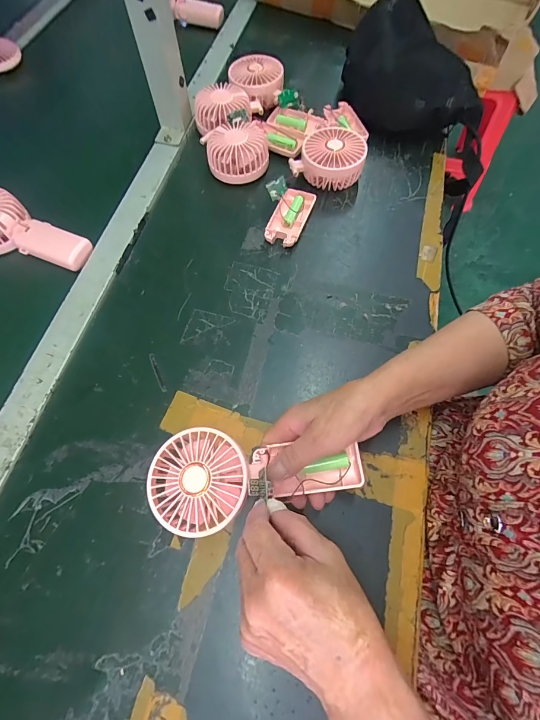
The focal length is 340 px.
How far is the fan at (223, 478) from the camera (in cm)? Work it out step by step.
Endpoints: (150, 510), (357, 444)
Physical size ≈ 19.0 cm
Size in pixels = √((357 − 150)² + (510 − 444)²) = 217 px
Depth = focal length × physical size / size in pixels = 340 × 19.0 / 217 = 29.8 cm
